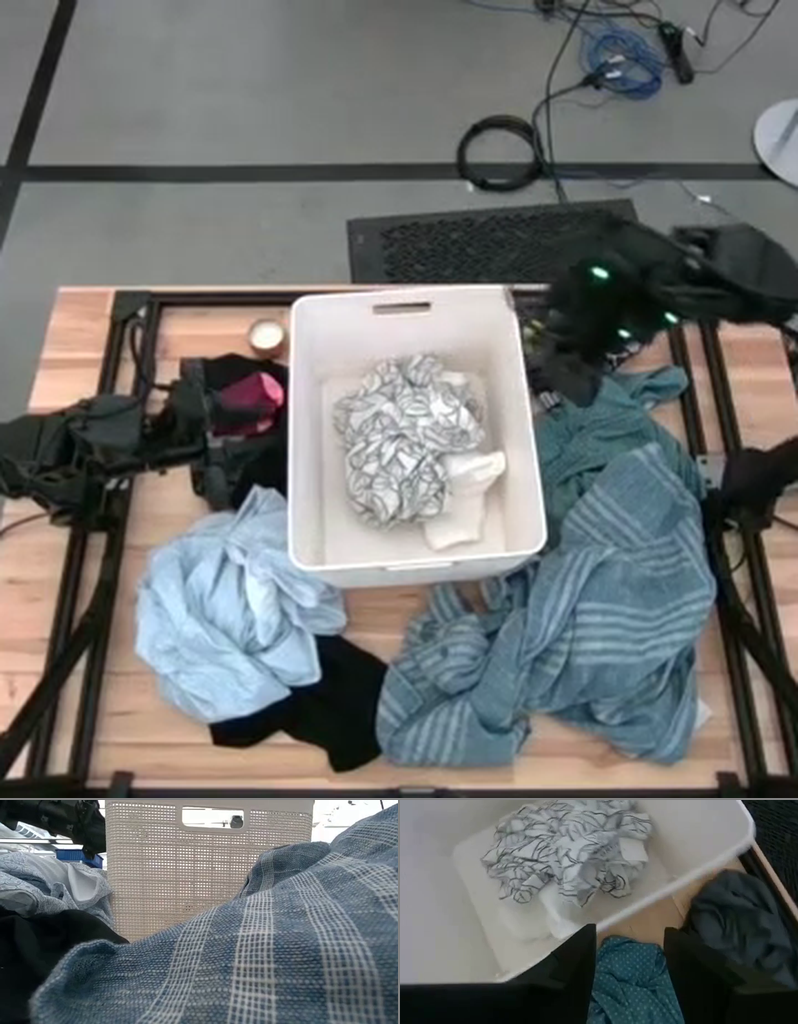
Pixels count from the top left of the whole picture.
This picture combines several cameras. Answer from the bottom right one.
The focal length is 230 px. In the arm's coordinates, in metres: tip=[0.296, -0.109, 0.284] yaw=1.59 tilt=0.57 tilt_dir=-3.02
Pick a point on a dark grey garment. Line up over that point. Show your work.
Dark grey garment: at (738, 918)
Where the gripper would land: (628, 942)
Offset right in the picture ≈ 0.166 m
Offset up in the picture ≈ 0.035 m
Picture right, in the arm's axes = (cos(yaw), sin(yaw)) = (cos(1.59), sin(1.59)) = (-0.019, 1.000)
Picture up, in the arm's axes = (-sin(yaw), cos(yaw)) = (-1.000, -0.019)
Move = offset right × picture right + offset up × picture up = 0.166 × (-0.019, 1.000) + 0.035 × (-1.000, -0.019) = (-0.038, 0.165) m
Target = tip + move = (0.296, -0.109) + (-0.038, 0.165) = (0.258, 0.056) m
Distance to move = √((-0.038)² + 0.165²) = 0.169 m
Lined up to begin with (within 0.02 m)? 0.169 ≥ 0.02, so no
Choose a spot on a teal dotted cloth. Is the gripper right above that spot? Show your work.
Teal dotted cloth: at (627, 974)
Where the gripper would land: (628, 942)
Offset right in the picture ≈ -0.003 m
Offset up in the picture ≈ -0.049 m
Picture right, in the arm's axes = (cos(yaw), sin(yaw)) = (cos(1.59), sin(1.59)) = (-0.019, 1.000)
Picture up, in the arm's axes = (-sin(yaw), cos(yaw)) = (-1.000, -0.019)
Move = offset right × picture right + offset up × picture up = -0.003 × (-0.019, 1.000) + (-0.049) × (-1.000, -0.019) = (0.049, -0.002) m
Target = tip + move = (0.296, -0.109) + (0.049, -0.002) = (0.345, -0.111) m
Distance to move = √(0.049² + (-0.002)²) = 0.049 m
Lined up (within 0.02 m)? 0.049 ≥ 0.02, so no
